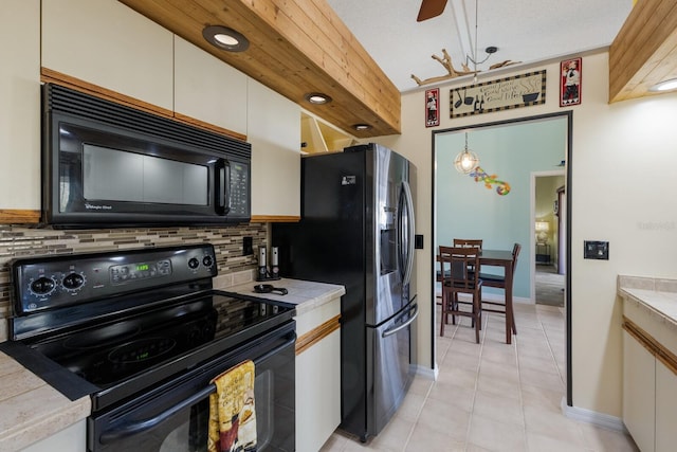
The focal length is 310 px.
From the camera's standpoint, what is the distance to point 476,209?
5191 mm

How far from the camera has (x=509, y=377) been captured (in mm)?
2586

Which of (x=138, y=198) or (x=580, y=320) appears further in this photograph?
(x=580, y=320)

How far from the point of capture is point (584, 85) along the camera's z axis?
6.52 feet

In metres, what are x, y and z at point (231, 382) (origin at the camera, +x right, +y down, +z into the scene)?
(-0.36, 0.52, 1.02)

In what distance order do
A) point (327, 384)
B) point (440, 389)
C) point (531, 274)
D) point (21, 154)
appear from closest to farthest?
1. point (21, 154)
2. point (327, 384)
3. point (440, 389)
4. point (531, 274)

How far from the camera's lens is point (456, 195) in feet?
17.5

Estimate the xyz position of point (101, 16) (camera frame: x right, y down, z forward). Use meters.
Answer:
(-0.79, -0.70, 1.03)

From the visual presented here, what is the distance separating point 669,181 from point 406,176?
151cm

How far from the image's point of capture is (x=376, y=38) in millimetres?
2928

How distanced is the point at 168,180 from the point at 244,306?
0.65 meters

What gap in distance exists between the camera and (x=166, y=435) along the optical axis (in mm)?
897

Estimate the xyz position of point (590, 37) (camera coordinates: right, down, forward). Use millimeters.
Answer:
(2368, -1767, 2902)

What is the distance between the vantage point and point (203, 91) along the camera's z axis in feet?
4.50

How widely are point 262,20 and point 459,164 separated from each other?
3.49 meters

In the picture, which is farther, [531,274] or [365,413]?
[531,274]

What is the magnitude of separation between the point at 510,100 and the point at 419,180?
0.85m

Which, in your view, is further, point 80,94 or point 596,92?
point 596,92

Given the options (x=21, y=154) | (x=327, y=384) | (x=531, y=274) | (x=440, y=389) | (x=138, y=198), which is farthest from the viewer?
(x=531, y=274)

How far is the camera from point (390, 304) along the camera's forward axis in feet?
6.44

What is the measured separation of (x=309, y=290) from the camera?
68.9 inches

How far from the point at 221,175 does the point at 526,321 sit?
4226 millimetres

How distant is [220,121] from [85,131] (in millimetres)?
569
